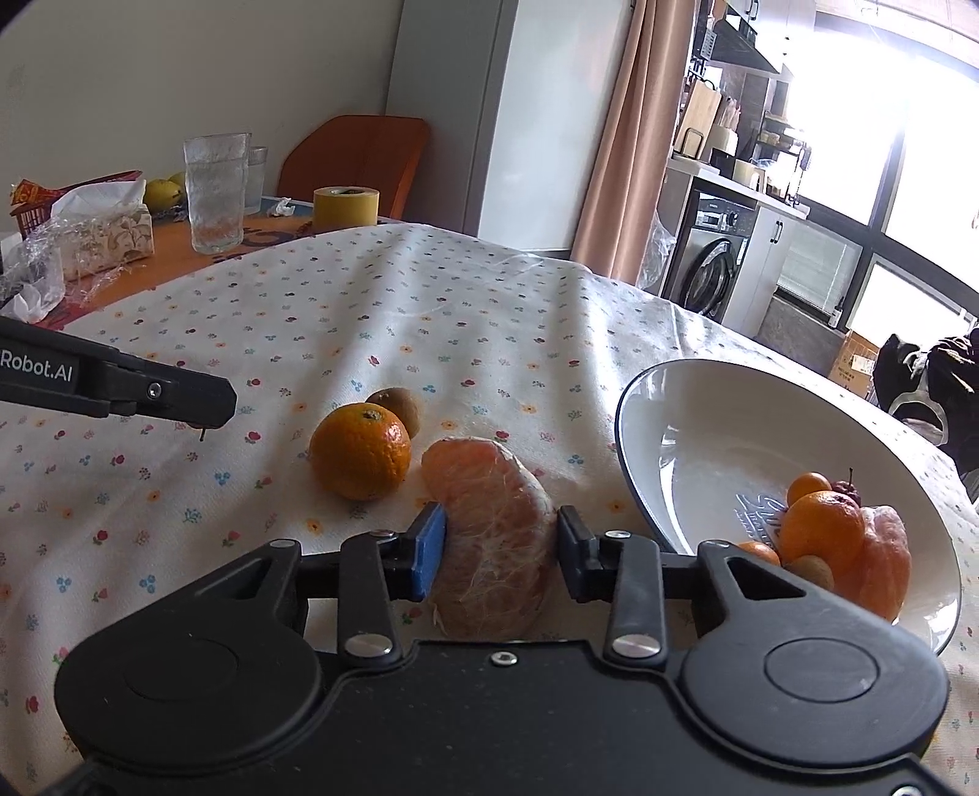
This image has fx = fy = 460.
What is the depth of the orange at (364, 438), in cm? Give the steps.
True size ≈ 3.9 cm
Edges: (341, 496), (379, 405)
Apparent size = √((379 - 341)² + (496 - 405)²) = 99 px
Distance from the camera = focal length · true size / apparent size = 460 · 3.9 / 99 = 18.1 cm
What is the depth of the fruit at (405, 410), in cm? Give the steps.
True size ≈ 2.3 cm
Edges: (381, 390), (420, 422)
Apparent size = √((420 - 381)² + (422 - 390)²) = 50 px
Distance from the camera = focal length · true size / apparent size = 460 · 2.3 / 50 = 21.2 cm
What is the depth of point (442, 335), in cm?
30.2
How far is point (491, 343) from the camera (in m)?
0.30
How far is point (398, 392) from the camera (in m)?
0.20
